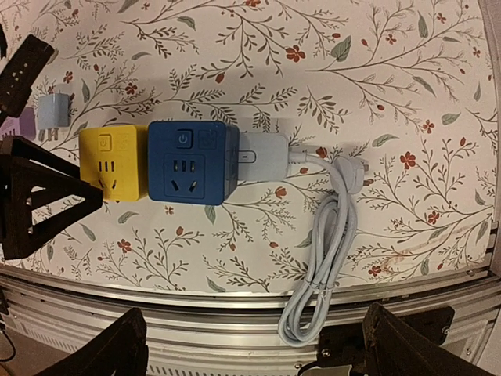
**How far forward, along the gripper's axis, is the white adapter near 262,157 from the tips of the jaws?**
17 centimetres

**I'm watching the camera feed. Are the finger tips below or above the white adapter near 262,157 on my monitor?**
below

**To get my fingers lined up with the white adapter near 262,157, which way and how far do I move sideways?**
right: 1 centimetre

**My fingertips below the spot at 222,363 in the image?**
no

